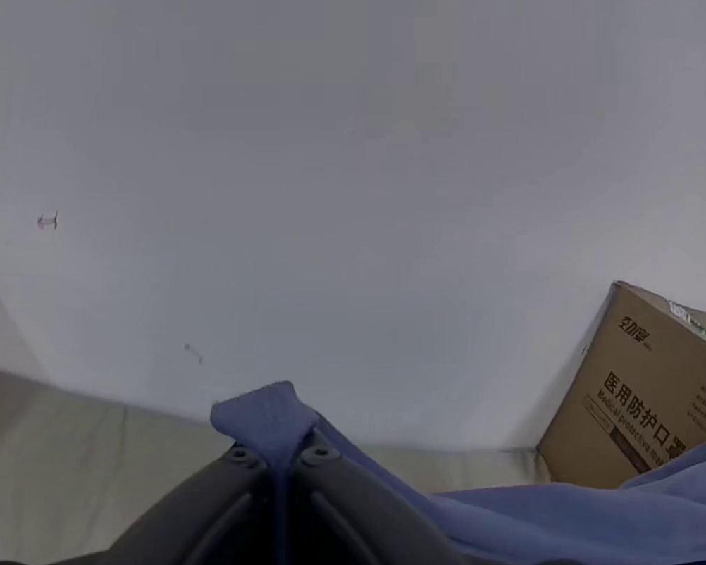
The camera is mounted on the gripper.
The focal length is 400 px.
**Question:** distance camera point (153, 132)
Measure in cm. Round it.
**Answer:** 60

**Question:** Point (326, 356) vs point (220, 193): is the first one farther from the camera?
**Answer:** Yes.

**Question:** Estimate the distance between the camera and point (170, 311). Measure in cm. Round it.
**Answer:** 72

**Question:** Tell me if point (520, 1) is nearer to the camera than 100cm.
**Answer:** Yes.

**Question:** Give me the depth of point (118, 394). Measure in cm. Round it.
**Answer:** 77

**Question:** At what distance from the camera does point (184, 246) appear? Measure in cm. Round it.
**Answer:** 68

